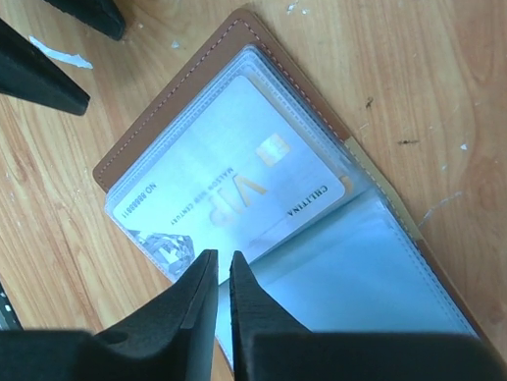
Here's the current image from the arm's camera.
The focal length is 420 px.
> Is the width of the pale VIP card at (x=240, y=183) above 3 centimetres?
yes
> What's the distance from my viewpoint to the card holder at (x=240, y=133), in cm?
14.8 centimetres
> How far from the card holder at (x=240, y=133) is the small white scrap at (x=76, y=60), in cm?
8.5 centimetres
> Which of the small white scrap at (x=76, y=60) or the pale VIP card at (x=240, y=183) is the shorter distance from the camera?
the pale VIP card
